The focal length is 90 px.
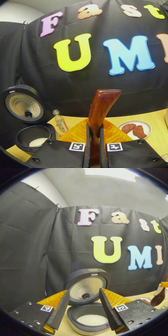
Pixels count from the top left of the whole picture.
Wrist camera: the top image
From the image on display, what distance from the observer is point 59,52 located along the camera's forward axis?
0.710m

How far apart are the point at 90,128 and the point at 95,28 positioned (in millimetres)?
789

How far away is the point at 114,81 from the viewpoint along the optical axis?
0.641m

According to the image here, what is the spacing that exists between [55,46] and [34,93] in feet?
1.885

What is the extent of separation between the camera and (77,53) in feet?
2.237

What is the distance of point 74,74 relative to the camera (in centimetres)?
71.4

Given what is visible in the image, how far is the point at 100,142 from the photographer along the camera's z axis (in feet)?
0.228

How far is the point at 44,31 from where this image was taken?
2.447 ft

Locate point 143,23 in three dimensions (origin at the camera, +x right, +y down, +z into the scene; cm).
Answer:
(52.1, -63.4, 47.3)

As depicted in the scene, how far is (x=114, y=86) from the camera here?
2.129 ft

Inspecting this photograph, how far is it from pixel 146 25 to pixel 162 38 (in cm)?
20.1

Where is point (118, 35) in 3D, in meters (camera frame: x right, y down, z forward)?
(0.263, -0.439, 0.574)

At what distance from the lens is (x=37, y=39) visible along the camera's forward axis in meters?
0.773

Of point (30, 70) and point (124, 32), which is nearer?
point (124, 32)

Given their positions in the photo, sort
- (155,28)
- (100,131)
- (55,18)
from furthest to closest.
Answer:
(55,18), (155,28), (100,131)

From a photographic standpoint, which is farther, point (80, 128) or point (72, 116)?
point (72, 116)

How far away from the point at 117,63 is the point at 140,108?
468 millimetres
